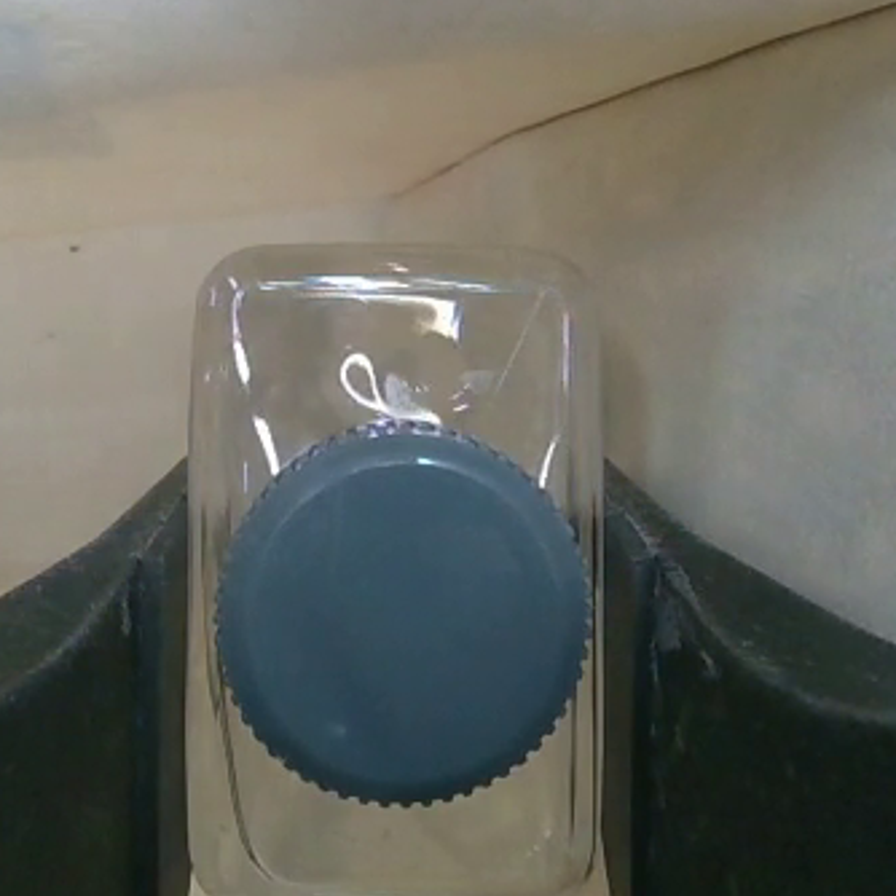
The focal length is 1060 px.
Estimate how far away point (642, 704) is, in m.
0.11
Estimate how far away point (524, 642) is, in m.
0.09
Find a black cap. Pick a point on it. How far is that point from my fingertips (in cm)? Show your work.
Where the fingertips would meet: pixel (398, 475), depth ~ 15.0 cm
Black cap: pixel (403, 596), depth ~ 9.4 cm
Forward = object depth - fingertip depth = 9.4 - 15.0 = -5.6 cm
Right of the fingertips ~ 0.1 cm
Down from the fingertips ~ 0.5 cm
Total distance = sqrt(forward**2 + right**2 + down**2) = sqrt((-5.6)**2 + 0.1**2 + 0.5**2) = 5.6 cm
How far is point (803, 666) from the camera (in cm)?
7.6
